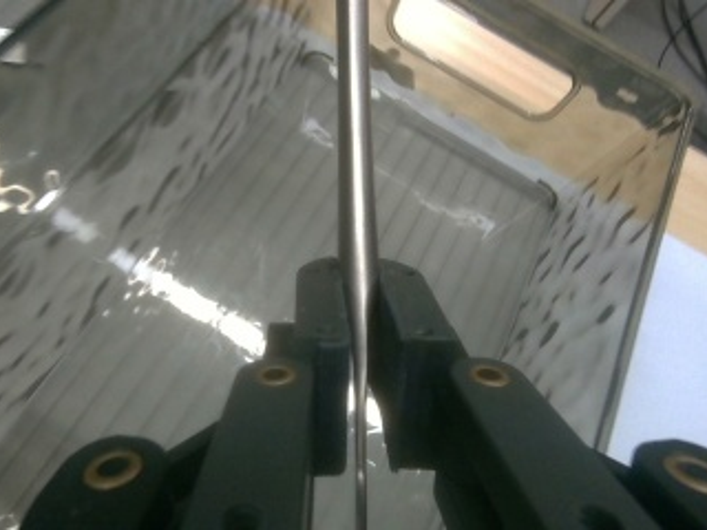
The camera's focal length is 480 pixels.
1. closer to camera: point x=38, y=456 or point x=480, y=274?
point x=38, y=456
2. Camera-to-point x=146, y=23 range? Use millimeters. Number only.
180
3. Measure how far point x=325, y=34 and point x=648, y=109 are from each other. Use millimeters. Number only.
148
